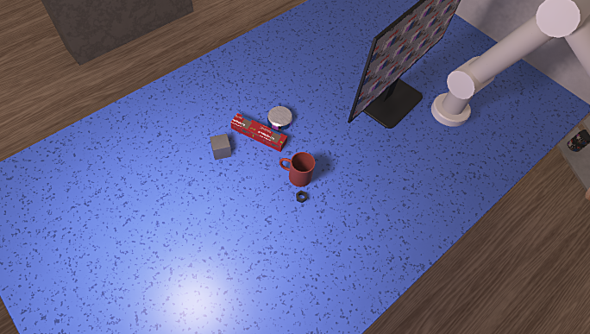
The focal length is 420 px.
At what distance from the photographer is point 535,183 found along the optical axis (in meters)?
2.27

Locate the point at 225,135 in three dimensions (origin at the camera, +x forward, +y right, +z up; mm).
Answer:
(1321, -222, 101)

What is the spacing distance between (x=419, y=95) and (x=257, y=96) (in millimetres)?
591

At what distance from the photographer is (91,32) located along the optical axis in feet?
7.68

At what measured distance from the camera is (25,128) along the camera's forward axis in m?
2.19

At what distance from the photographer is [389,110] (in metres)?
1.50

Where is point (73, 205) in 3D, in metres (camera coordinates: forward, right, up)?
(1.222, -0.661, -0.116)

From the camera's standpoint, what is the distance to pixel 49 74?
239.1cm

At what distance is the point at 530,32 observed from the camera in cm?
110.6

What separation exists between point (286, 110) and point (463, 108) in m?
0.60

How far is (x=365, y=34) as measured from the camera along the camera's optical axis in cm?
170.1

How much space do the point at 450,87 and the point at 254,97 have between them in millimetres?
663

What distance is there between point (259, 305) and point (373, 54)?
724mm

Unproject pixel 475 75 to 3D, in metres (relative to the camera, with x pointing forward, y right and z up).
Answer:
(1.304, 0.554, 0.280)

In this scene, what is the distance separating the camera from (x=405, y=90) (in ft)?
5.08

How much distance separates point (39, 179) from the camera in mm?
1258

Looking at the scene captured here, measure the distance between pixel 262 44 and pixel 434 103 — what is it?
0.68 meters

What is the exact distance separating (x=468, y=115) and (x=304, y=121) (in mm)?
575
